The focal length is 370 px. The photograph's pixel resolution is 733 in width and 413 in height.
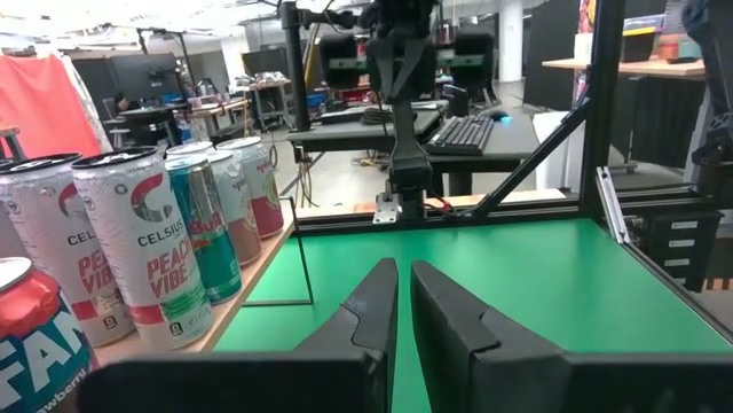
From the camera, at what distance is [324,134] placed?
1194mm

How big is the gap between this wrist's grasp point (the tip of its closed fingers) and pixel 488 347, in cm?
5.2

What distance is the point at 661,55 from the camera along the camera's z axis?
218.6 centimetres

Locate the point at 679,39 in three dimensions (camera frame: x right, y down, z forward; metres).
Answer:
(1.729, -0.948, 2.049)

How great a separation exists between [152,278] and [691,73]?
2.385 meters

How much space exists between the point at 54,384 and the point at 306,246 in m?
0.605

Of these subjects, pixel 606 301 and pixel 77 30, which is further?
pixel 77 30

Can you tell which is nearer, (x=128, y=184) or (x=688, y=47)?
(x=128, y=184)

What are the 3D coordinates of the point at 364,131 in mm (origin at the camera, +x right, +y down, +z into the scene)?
(-16, -242, 1149)

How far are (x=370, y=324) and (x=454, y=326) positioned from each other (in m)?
0.015

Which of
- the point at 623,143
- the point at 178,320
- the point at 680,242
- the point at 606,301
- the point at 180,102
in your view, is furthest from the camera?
the point at 180,102

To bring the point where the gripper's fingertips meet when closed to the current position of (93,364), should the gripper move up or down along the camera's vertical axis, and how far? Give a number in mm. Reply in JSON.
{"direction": "down", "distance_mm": 67}

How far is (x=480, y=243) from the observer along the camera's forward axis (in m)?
0.704

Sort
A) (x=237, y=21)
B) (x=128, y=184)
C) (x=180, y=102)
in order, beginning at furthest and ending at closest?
(x=237, y=21) > (x=180, y=102) > (x=128, y=184)

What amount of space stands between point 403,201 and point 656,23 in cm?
260.2

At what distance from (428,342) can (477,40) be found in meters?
0.368

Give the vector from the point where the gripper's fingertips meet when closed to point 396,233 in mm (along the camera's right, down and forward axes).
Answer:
(47, 31, 678)

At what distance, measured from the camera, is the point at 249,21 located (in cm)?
491.6

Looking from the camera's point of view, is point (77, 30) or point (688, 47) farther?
point (77, 30)

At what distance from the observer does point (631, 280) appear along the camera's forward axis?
0.545 m

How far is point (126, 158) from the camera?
0.248 metres

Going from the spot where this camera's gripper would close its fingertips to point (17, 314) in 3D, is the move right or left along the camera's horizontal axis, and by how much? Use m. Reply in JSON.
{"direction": "left", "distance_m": 0.168}

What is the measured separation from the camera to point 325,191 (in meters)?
3.502

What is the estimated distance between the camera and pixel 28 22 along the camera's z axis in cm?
396.7

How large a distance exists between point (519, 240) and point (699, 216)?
0.360 metres

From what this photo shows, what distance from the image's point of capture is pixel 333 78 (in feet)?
1.397

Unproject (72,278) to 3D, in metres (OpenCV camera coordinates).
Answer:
(-0.229, 0.053, 0.283)
